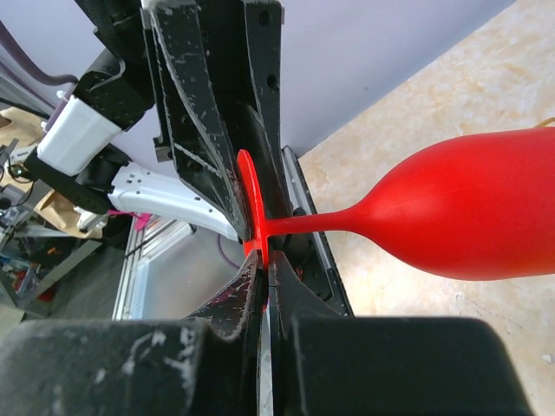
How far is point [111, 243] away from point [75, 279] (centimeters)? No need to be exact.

206 cm.

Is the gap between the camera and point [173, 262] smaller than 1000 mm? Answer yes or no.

Yes.

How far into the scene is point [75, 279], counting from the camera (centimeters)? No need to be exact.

332 cm.

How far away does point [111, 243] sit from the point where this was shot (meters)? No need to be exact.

1.70 m.

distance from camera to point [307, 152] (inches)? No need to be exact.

29 in.

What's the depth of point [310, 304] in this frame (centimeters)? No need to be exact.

9 cm.

